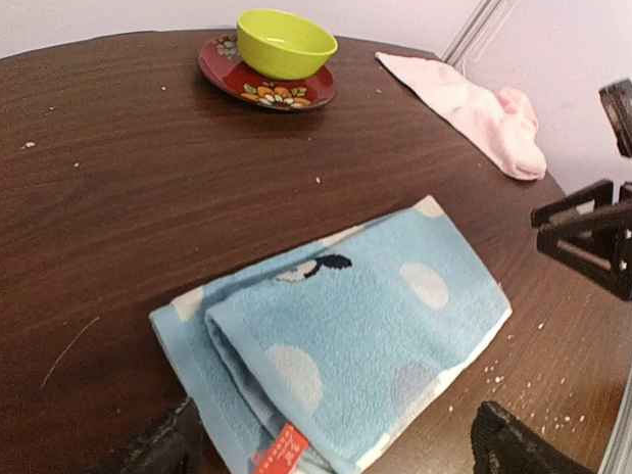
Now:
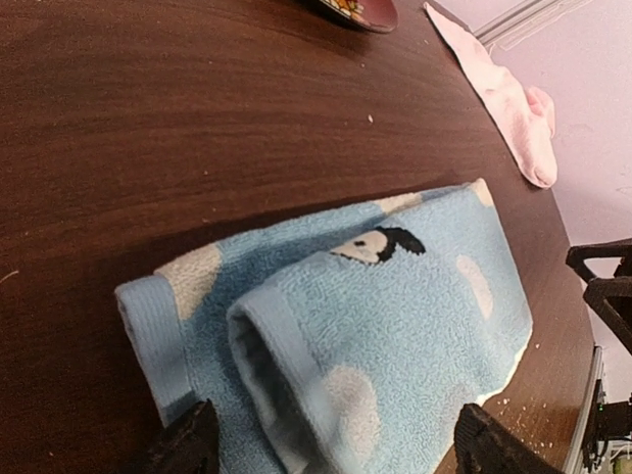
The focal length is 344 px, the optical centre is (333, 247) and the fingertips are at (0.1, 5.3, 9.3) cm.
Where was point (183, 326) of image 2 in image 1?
[185, 328]
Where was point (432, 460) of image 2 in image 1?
[387, 420]
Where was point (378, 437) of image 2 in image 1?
[322, 396]
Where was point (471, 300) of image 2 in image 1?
[404, 294]
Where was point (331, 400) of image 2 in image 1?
[273, 366]
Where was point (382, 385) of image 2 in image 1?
[322, 360]
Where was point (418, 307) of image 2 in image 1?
[344, 304]
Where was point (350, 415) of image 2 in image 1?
[292, 378]
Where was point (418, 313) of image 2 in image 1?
[345, 308]
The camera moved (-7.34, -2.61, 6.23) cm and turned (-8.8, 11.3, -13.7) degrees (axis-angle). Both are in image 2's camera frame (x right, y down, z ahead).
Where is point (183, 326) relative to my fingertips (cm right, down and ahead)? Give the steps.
In image 1: (185, 328)
Lens distortion: too large to triangulate
Depth ≈ 8.8 cm
Right of the camera ≈ -4.2 cm
Down from the camera ≈ 2.2 cm
From the fingertips = (right, down, depth) - fingertips = (-4.2, 2.2, 8.8) - (0.1, 5.3, 9.3) = (-4.3, -3.1, -0.5) cm
Would closing now pinch that exact spot? no
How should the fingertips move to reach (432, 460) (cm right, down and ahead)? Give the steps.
In image 1: (387, 420)
Lens distortion: too large to triangulate
Depth ≈ 13.6 cm
Right of the camera ≈ 4.6 cm
Down from the camera ≈ 10.0 cm
From the fingertips = (right, down, depth) - fingertips = (4.6, 10.0, 13.6) - (0.1, 5.3, 9.3) = (4.5, 4.7, 4.3) cm
Would closing now pinch that exact spot? no
